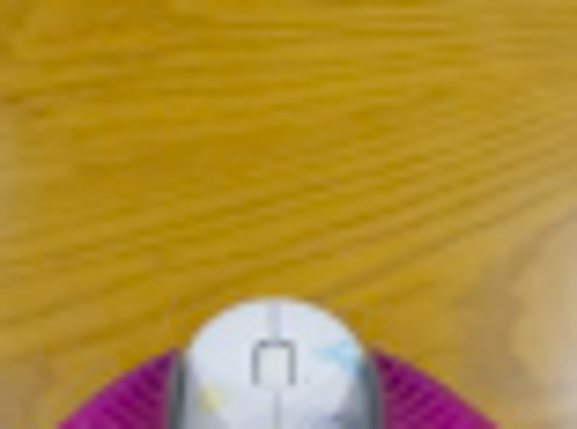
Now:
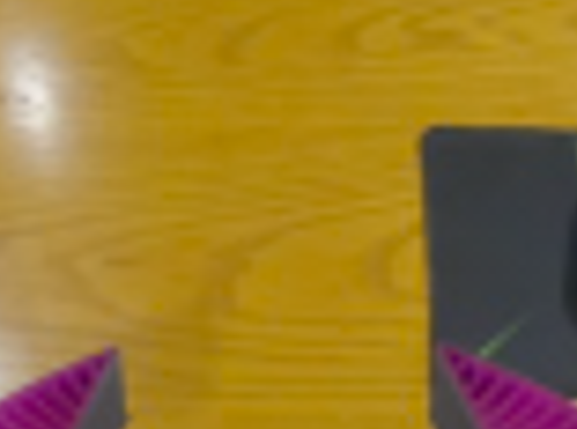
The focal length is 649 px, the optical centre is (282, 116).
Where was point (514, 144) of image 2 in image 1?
out of view
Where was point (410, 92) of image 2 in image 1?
out of view
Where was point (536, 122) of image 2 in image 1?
out of view
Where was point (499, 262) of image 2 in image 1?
out of view
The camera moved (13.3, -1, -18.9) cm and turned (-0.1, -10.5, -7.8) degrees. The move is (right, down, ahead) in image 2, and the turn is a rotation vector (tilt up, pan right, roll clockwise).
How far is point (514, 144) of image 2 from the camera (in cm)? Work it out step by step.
Match in image 1: out of view, so can't triangulate
Depth ≈ 44.5 cm
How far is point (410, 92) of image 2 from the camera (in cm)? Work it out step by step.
Match in image 1: out of view, so can't triangulate
Depth ≈ 48.3 cm
